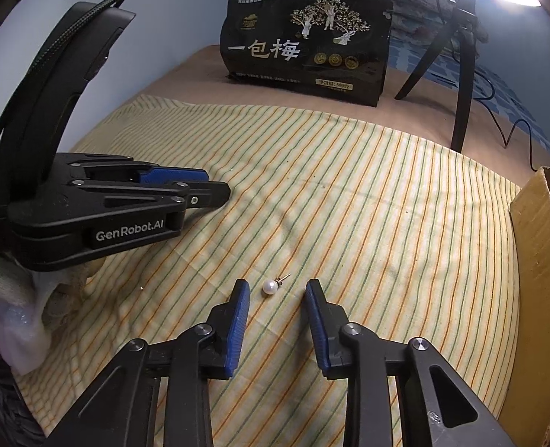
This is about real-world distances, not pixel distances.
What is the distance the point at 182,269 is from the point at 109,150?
22.4cm

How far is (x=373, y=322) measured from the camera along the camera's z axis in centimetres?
10.9

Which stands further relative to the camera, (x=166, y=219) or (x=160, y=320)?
(x=160, y=320)

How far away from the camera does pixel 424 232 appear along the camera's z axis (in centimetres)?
13.5

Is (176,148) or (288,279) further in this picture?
(176,148)

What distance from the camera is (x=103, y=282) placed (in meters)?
0.14

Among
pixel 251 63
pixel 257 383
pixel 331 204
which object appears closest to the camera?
pixel 257 383

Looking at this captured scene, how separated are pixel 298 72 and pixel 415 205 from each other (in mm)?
215

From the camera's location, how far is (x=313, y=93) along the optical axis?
0.845ft

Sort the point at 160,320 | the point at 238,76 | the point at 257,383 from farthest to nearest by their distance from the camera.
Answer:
the point at 238,76
the point at 160,320
the point at 257,383

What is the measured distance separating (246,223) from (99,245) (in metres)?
0.10

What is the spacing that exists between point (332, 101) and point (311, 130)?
0.262 feet

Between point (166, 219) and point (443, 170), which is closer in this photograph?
point (166, 219)

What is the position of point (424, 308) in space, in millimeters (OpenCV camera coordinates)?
(88, 50, 107)

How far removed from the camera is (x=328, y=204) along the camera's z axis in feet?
0.51

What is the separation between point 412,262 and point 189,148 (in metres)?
0.22

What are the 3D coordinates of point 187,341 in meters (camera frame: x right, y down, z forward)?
(-0.030, 0.040, 0.067)

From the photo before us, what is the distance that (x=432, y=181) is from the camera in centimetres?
15.8

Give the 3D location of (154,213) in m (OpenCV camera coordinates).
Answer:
(-0.053, -0.004, 0.091)

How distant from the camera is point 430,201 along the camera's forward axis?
148mm

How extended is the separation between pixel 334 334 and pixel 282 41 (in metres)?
0.31

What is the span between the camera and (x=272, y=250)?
0.14 m

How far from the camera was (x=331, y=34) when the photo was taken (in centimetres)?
19.6
